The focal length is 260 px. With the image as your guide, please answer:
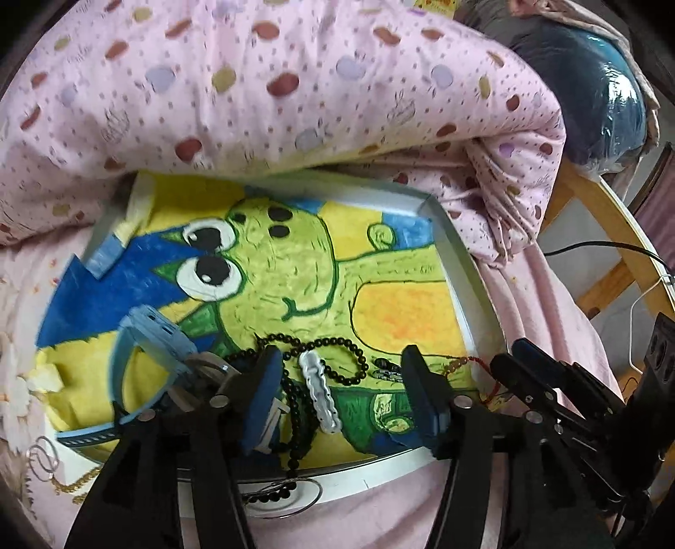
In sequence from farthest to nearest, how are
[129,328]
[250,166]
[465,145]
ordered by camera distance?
[465,145]
[250,166]
[129,328]

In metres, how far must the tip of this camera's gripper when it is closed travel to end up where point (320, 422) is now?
0.057

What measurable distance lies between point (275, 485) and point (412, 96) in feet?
0.796

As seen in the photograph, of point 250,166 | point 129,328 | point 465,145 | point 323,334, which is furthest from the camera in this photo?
point 465,145

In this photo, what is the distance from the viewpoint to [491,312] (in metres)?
0.217

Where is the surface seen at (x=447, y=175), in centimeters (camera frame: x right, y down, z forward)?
(13.9, -14.0, 28.9)

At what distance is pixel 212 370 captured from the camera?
114 millimetres

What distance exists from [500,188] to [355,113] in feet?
0.714

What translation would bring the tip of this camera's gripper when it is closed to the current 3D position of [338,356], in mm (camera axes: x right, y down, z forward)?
(0, 17, 53)

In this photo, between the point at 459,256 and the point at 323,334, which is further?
the point at 459,256

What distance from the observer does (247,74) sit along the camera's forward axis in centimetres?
10.9

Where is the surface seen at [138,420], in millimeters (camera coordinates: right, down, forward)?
(-65, 44, 56)

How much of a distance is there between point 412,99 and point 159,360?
234 mm

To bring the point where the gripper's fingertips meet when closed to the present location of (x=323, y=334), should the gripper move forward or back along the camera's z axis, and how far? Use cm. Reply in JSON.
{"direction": "forward", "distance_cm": 5.9}

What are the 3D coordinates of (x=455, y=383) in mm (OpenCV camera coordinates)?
(101, 85, 195)

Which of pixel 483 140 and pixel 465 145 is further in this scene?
pixel 465 145

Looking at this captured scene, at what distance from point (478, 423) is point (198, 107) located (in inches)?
7.84

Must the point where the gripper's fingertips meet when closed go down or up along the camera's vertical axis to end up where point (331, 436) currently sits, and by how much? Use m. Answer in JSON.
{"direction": "down", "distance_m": 0.063}

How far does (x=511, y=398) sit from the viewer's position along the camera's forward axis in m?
0.158

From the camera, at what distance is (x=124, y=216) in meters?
0.170

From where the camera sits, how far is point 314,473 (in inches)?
4.27

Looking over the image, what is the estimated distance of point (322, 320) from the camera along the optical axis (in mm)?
196

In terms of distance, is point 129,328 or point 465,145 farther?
point 465,145

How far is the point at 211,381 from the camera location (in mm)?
114

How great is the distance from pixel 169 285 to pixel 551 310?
0.448 metres

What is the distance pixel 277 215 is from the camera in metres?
0.241

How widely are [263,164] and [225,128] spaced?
4.1 cm
